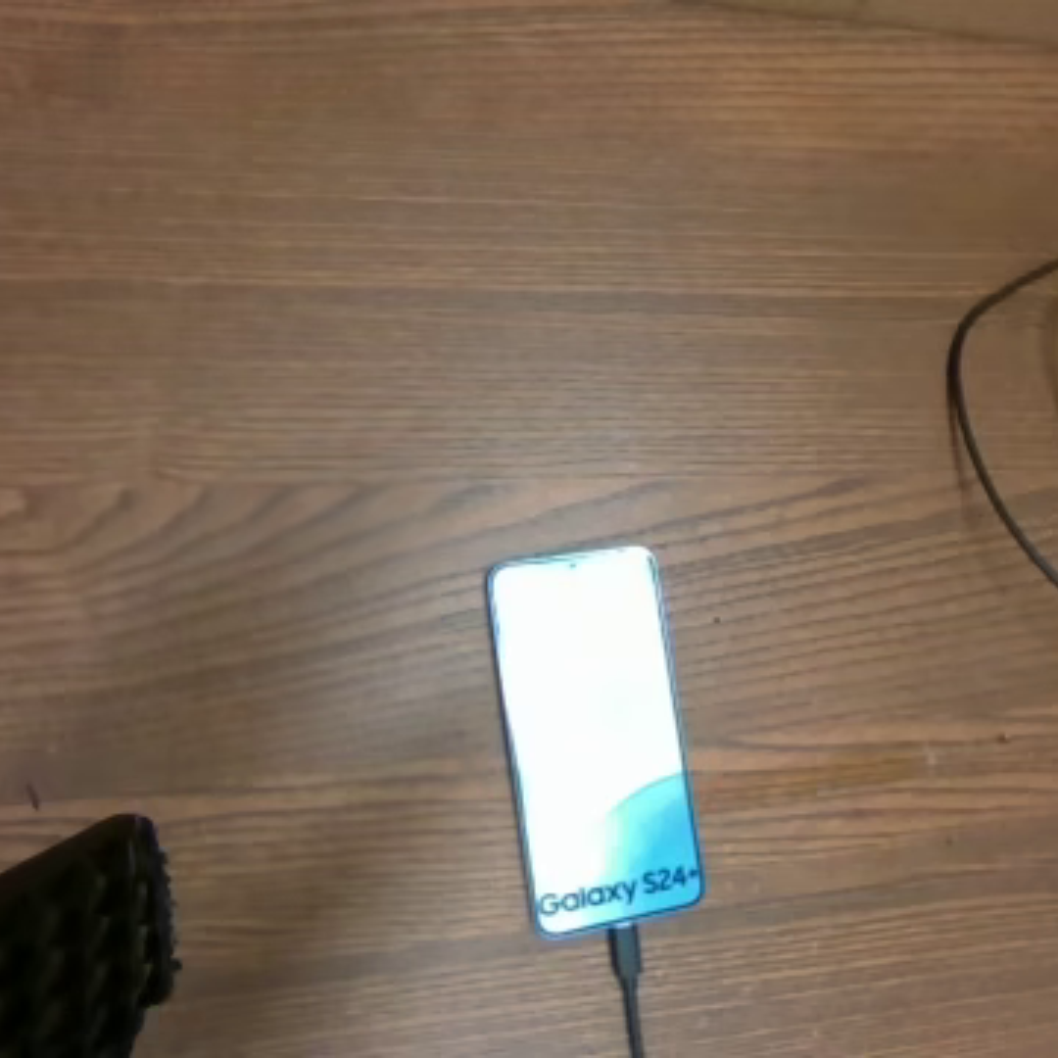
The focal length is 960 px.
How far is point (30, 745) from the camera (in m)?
0.365
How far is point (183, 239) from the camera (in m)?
0.411
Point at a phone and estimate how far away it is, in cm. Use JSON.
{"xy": [580, 627], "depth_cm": 41.7}
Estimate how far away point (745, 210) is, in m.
0.483
